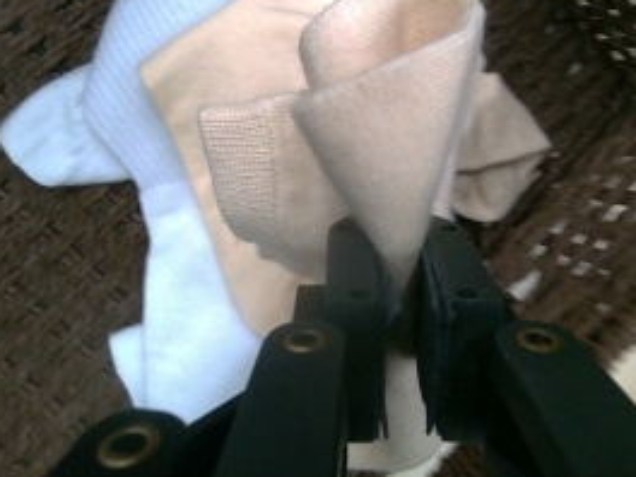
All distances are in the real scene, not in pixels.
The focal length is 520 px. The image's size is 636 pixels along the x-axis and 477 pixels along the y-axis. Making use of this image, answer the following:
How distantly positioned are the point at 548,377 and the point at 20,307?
20.8 cm

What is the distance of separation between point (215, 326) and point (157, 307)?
0.077 ft

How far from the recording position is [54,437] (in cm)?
21.5

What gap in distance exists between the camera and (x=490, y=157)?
219 millimetres

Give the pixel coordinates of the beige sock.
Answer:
[374,90]

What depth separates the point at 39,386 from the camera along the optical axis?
213mm

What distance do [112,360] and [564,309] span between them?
173mm

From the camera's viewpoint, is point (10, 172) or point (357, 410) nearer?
point (357, 410)

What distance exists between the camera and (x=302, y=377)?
0.213 feet

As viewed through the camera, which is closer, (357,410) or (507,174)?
(357,410)

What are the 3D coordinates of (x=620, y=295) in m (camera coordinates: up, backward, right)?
(-0.017, -0.151, 0.090)

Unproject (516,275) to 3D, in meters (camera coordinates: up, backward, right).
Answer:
(-0.014, -0.199, 0.077)

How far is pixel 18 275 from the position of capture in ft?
0.692

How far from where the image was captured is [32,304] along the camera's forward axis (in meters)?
0.212

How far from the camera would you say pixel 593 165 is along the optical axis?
0.221m

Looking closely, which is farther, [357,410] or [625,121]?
[625,121]

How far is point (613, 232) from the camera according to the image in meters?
0.176

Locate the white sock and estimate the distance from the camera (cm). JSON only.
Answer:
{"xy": [181, 297], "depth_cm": 20.5}

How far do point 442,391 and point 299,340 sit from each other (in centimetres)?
2.5
